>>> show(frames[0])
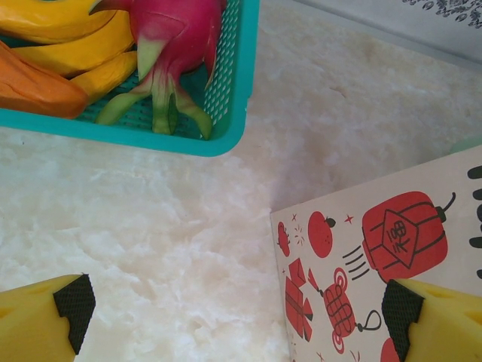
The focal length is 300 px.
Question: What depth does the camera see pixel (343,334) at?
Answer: 0.201 m

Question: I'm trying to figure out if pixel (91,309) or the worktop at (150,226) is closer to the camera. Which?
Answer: Pixel (91,309)

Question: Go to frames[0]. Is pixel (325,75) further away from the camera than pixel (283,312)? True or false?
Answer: True

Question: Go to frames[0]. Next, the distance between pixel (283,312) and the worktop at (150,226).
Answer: 0.176 m

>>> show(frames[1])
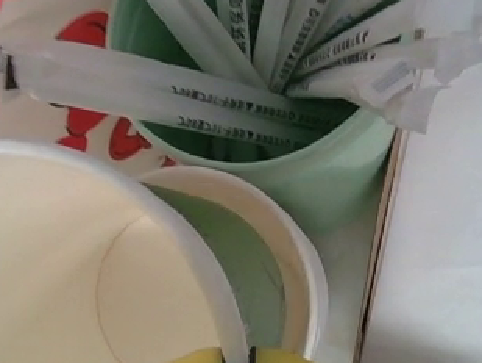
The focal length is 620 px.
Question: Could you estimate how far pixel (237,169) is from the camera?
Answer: 0.197 m

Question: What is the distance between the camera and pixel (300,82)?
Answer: 0.272 m

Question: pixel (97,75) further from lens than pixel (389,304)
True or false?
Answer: False

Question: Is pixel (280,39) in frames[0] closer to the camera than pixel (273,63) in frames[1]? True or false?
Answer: False

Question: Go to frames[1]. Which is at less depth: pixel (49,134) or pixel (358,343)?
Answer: Pixel (49,134)

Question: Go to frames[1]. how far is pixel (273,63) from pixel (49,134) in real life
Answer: 0.098 m

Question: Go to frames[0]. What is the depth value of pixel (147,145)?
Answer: 0.238 m

